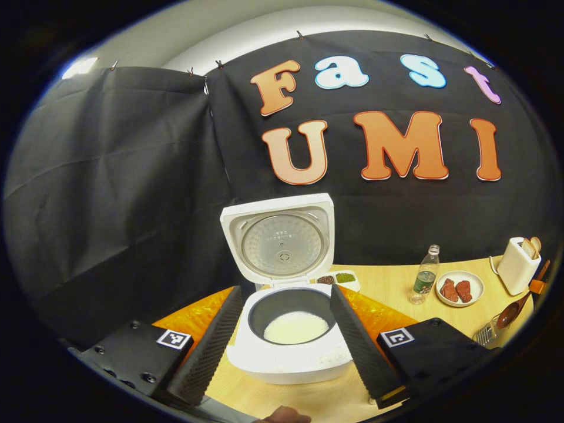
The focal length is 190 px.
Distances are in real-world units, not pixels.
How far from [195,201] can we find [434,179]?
104.5 centimetres

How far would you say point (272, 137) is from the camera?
2.732ft

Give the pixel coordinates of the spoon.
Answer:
(512, 311)

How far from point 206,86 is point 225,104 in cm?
30.6

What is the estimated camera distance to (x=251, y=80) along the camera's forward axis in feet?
2.532

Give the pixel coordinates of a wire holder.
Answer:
(486, 332)

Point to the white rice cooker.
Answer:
(289, 358)

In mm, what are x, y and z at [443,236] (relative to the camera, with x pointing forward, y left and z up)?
(554, -671, -116)

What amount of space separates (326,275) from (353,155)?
546 millimetres

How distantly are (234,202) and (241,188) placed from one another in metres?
0.105

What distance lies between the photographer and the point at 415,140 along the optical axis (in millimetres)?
520

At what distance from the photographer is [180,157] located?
769 millimetres

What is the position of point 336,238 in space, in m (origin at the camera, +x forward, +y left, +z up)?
(0.829, -0.254, -0.143)

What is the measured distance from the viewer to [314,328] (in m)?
0.383

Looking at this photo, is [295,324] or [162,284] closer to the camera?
[295,324]

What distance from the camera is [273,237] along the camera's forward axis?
1.291 feet

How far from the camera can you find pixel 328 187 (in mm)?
774

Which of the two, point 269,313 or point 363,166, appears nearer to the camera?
point 269,313

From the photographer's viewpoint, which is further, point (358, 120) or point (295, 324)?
point (358, 120)

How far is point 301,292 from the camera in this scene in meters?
0.416
